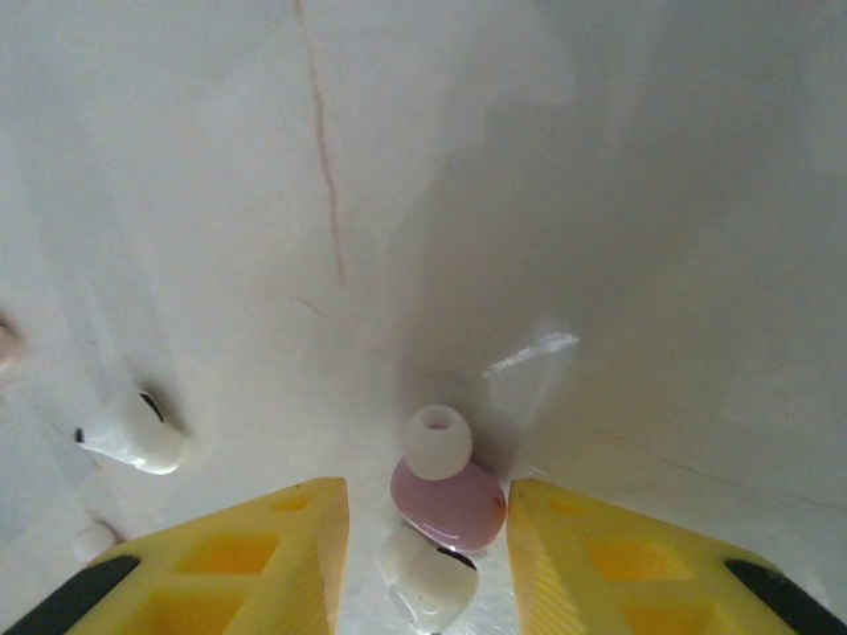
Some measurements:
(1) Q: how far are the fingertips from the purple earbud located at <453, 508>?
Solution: roughly 6 millimetres
